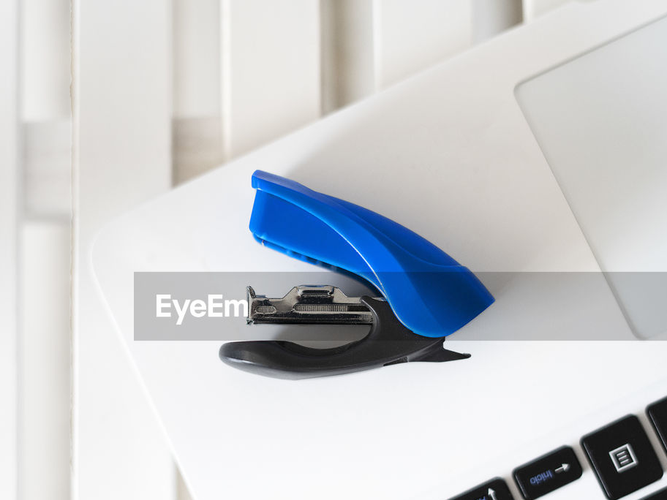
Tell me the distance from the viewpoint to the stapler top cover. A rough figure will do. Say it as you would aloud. Seven inches.
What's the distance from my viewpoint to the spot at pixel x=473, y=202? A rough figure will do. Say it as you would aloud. Eight inches.
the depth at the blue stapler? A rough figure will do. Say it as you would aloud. Seven inches.
